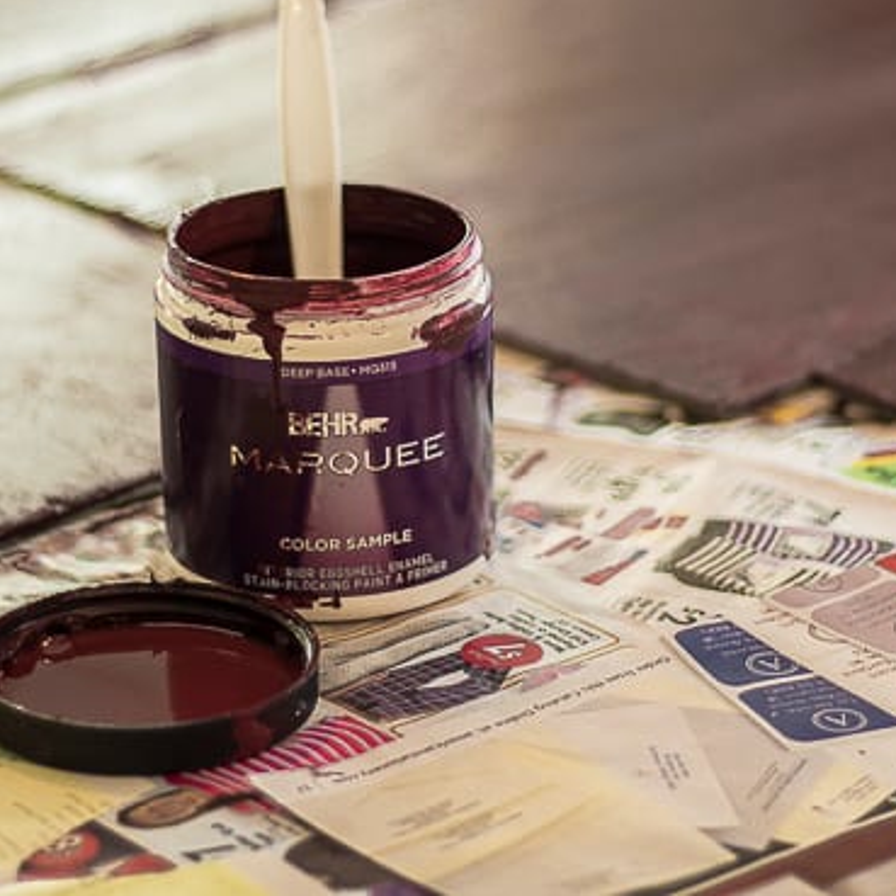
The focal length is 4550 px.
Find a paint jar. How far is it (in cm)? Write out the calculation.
Position in the image: (326, 404)
Opposite edges: (278, 190), (350, 613)
Apparent size = √((350 - 278)² + (613 - 190)²) = 429 px
True size ≈ 9.3 cm
Depth = focal length · true size / apparent size = 4550 · 9.3 / 429 = 98.6 cm
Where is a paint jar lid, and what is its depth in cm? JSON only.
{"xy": [144, 678], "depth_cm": 95.6}
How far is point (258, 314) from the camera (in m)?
0.967
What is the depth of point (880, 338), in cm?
116.4
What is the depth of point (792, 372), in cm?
114.3
